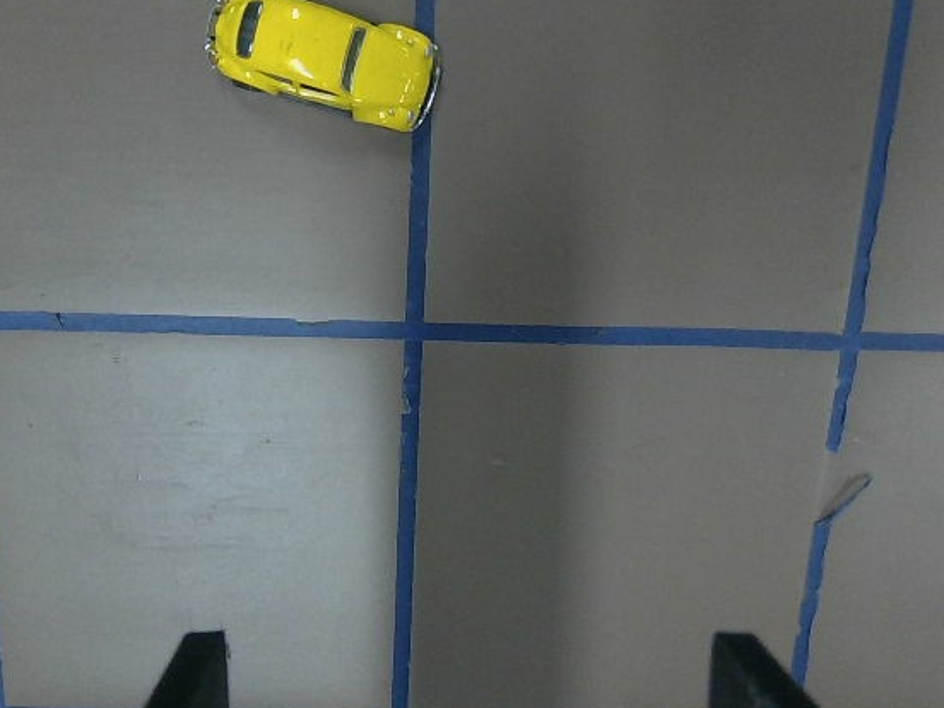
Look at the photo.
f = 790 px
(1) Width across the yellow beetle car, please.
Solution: 44 millimeters
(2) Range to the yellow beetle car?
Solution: 379 millimeters
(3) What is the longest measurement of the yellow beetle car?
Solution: 115 millimeters
